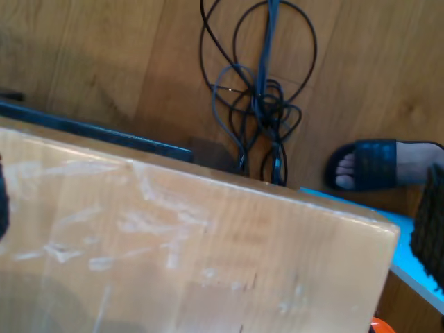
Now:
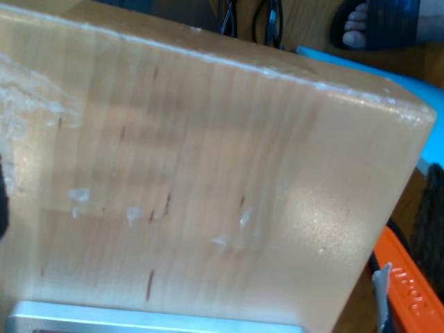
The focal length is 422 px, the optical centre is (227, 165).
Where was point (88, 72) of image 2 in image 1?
[222, 206]
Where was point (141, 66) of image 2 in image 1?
[248, 203]
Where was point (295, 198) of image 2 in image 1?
[326, 278]
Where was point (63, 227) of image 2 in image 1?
[195, 293]
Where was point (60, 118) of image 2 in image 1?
[205, 229]
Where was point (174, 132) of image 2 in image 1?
[261, 237]
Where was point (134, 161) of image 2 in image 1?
[239, 253]
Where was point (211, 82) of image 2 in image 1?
[282, 211]
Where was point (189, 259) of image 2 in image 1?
[264, 317]
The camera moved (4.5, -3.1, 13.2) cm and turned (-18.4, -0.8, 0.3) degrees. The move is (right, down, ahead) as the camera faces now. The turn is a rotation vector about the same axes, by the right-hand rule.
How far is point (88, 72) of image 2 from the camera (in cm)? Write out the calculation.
In image 1: (222, 206)
Lens distortion: small
With the camera's turn undone = (222, 206) rotated by (18.4, 0.8, -0.3) degrees = (228, 69)
Disparity in x = 228 − 88 = 140 px
Pixels from centre = 228 − 227 = 1 px
Depth = (focal length × move right − pixels from centre × move ahead) ÷ disparity = (422 × 4.5 − 1 × 13.2) ÷ 140 = (1899 − 13.2) ÷ 140 = 1885.8 ÷ 140 = 13.5 cm
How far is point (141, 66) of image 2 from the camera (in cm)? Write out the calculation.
In image 1: (248, 203)
Lens distortion: small
With the camera's turn undone = (248, 203) rotated by (18.4, 0.8, -0.3) degrees = (254, 65)
Disparity in x = 254 − 141 = 113 px
Pixels from centre = 254 − 227 = 27 px
Depth = (focal length × move right − pixels from centre × move ahead) ÷ disparity = (422 × 4.5 − 27 × 13.2) ÷ 113 = (1899 − 356.4) ÷ 113 = 1542.6 ÷ 113 = 13.7 cm
